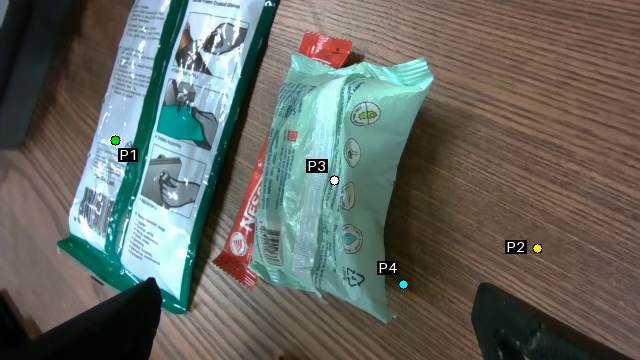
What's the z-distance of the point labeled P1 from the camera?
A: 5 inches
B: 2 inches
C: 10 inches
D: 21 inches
C: 10 inches
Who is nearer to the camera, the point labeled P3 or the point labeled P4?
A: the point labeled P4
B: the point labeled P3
B: the point labeled P3
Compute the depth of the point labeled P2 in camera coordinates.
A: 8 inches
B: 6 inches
B: 6 inches
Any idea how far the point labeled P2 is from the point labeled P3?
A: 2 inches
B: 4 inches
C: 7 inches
B: 4 inches
